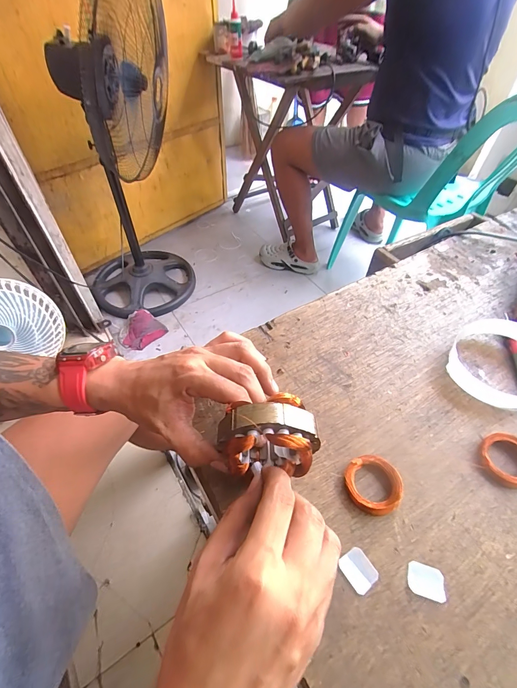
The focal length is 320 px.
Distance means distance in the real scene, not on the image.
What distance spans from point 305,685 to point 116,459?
682mm

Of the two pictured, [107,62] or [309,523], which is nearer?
[309,523]

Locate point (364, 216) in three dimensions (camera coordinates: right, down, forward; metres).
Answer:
(0.537, -0.645, 1.623)

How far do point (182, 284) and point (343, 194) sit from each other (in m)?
0.912

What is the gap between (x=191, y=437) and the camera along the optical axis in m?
0.254

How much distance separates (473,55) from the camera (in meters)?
0.861

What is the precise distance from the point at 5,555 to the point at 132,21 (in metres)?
1.036

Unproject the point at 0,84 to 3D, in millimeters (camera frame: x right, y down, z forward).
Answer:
(-825, -831, 1025)

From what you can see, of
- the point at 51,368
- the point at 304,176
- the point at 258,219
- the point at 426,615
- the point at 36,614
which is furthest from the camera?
the point at 258,219

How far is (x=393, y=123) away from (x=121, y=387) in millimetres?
1092

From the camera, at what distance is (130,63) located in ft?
2.689

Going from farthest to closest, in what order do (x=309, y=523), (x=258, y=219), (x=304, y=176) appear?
(x=258, y=219) > (x=304, y=176) > (x=309, y=523)

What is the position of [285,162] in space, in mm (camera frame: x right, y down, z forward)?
(102, -694, 1228)

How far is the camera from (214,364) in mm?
268

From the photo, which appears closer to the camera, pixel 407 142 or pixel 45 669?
pixel 45 669

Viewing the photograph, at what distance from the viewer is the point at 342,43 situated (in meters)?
1.095

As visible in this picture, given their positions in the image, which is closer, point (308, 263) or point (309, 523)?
point (309, 523)

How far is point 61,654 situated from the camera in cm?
34.3

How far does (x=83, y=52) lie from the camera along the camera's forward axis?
0.817 metres

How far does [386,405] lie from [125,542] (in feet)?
2.104

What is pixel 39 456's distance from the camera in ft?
1.317

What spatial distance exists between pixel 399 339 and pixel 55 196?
4.652 feet

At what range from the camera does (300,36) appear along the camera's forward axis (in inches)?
41.54
